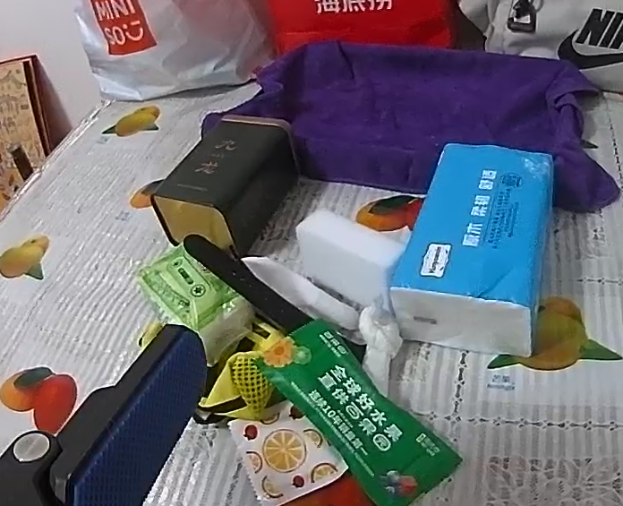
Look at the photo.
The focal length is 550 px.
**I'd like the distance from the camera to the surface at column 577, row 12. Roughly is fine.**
Roughly 492 mm.

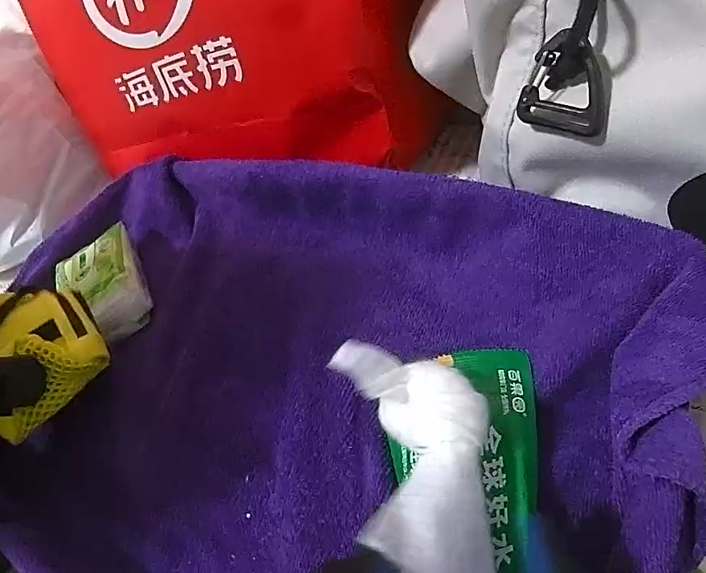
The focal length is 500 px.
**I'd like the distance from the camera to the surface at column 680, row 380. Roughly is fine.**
Roughly 114 mm.

